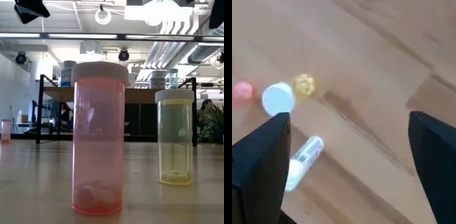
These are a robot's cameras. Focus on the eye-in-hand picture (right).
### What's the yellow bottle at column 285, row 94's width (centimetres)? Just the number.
2.2

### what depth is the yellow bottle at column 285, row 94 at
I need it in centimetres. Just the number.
23.1

